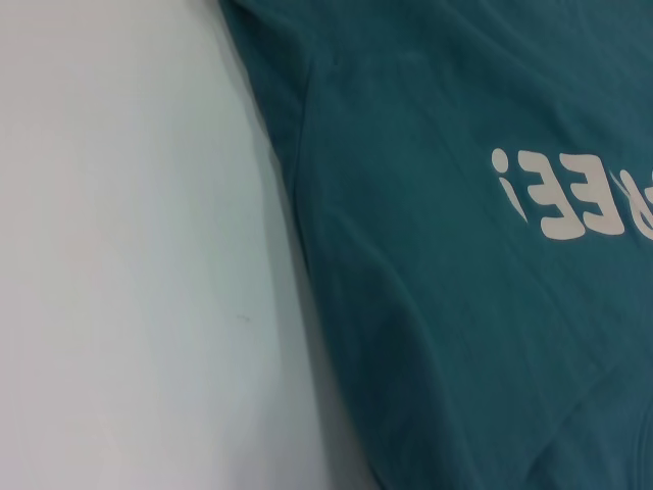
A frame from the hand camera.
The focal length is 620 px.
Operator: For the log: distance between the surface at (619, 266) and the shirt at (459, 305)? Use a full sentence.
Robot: Taking depth into account, the surface at (619, 266) and the shirt at (459, 305) are 13.5 cm apart.
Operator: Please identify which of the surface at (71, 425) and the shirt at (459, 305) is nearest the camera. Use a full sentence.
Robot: Comparing how far the surface at (71, 425) and the shirt at (459, 305) are from the camera, the nearer is the surface at (71, 425).
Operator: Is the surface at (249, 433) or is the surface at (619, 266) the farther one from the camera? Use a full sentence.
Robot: Of the two, the surface at (249, 433) and the surface at (619, 266), the farther is the surface at (619, 266).
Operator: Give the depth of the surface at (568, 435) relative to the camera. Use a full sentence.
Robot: The surface at (568, 435) appears at a camera distance of 26.2 cm.
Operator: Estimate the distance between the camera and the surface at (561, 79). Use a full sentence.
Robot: The distance between the camera and the surface at (561, 79) comes out to 40.5 cm.
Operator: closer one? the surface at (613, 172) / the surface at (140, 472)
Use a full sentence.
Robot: For the surface at (613, 172) versus the surface at (140, 472), closer to the camera is the surface at (140, 472).
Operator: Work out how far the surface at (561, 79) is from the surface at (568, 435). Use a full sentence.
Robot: The real-world distance between the surface at (561, 79) and the surface at (568, 435) is approximately 24.1 cm.
